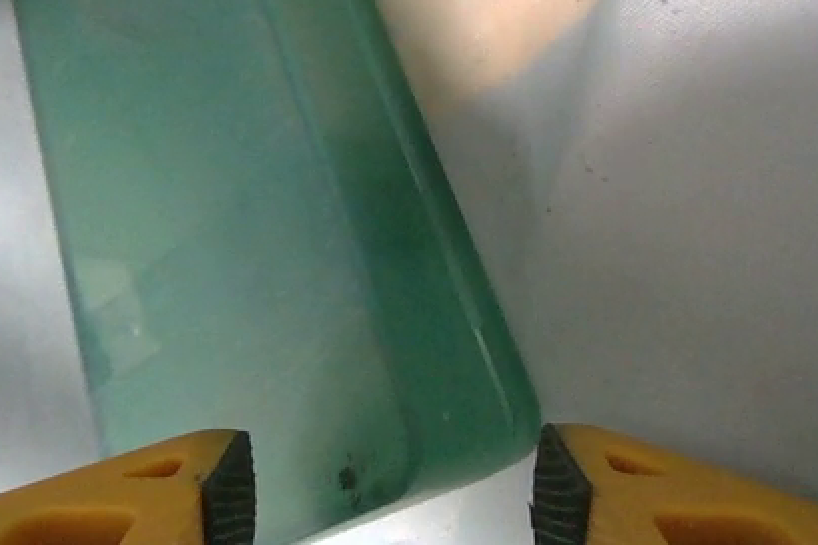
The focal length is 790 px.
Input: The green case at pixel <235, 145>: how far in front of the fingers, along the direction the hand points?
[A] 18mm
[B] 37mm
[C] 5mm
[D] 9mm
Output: [B]
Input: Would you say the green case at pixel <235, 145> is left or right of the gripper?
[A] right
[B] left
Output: [B]
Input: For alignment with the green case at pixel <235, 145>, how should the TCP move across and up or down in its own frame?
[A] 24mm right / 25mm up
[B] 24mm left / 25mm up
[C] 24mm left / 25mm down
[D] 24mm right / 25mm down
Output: [B]
